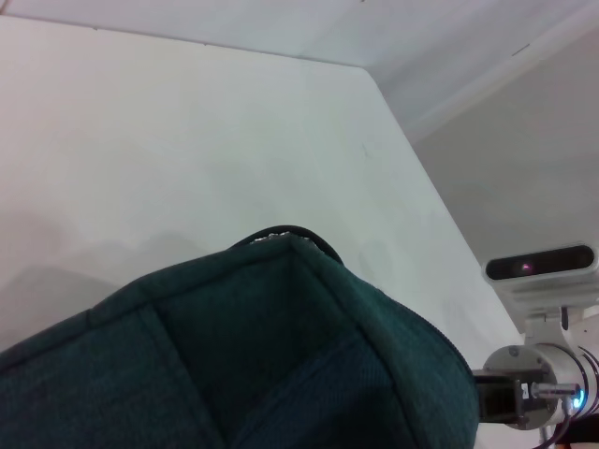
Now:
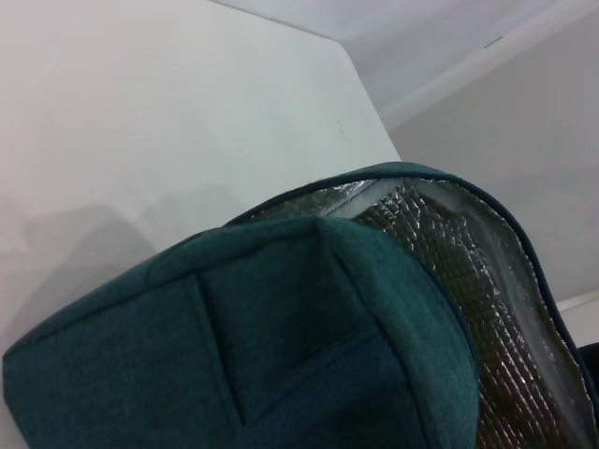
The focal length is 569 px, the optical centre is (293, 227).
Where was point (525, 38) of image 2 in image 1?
[553, 43]
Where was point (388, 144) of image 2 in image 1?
[413, 157]
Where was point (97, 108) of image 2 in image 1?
[147, 162]
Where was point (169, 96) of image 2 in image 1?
[207, 143]
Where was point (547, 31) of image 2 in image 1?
[575, 34]
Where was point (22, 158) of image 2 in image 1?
[90, 212]
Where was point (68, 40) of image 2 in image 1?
[121, 106]
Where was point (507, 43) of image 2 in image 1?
[534, 49]
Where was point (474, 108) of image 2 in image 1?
[506, 112]
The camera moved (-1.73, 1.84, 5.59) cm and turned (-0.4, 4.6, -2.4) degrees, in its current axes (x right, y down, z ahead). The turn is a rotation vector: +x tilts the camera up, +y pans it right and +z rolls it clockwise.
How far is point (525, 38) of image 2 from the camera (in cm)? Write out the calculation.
Match in image 1: (553, 43)
Lens distortion: small
Without the rotation = (553, 43) rotated by (0.4, -4.6, 2.4) degrees = (507, 55)
Disparity in x = 507 - 525 = -18 px
Pixels from centre = 507 - 293 = 214 px
Depth = (focal length × move right - pixels from centre × move ahead) / disparity = (569 × (-1.73) - 214 × 5.59) / (-18) = (-984.37 - 1196.26) / (-18) = -2180.63 / (-18) = 121.1 cm
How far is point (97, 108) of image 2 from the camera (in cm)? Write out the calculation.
Match in image 1: (147, 162)
Lens distortion: small
Without the rotation = (147, 162) rotated by (0.4, -4.6, 2.4) degrees = (100, 149)
Disparity in y = 149 - 108 = 41 px
Pixels from centre = 149 - 227 = -78 px
Depth = (focal length × move down - pixels from centre × move ahead) / disparity = (569 × 1.84 - (-78) × 5.59) / 41 = (1046.96 - (-436.02)) / 41 = 1482.98 / 41 = 36.2 cm
